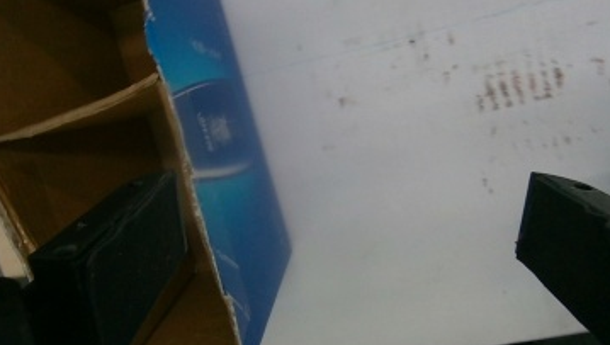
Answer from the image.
Checking: how far is the spot at pixel (384, 252) from my camera right now?
A. 228 mm
B. 342 mm
B. 342 mm
Looking at this photo, what's the depth of the spot at pixel (106, 147)?
A. 175 mm
B. 391 mm
C. 262 mm
D. 117 mm
C. 262 mm
Measure how far the spot at pixel (272, 123) and the spot at pixel (51, 55) are from each other.
A. 164 mm
B. 84 mm
A. 164 mm
Between the spot at pixel (372, 92) and the spot at pixel (51, 55), which is nearer the lens?
A. the spot at pixel (51, 55)
B. the spot at pixel (372, 92)
A. the spot at pixel (51, 55)
From this vantage point, how far off is the spot at pixel (581, 75)?
A. 297 mm
B. 486 mm
A. 297 mm
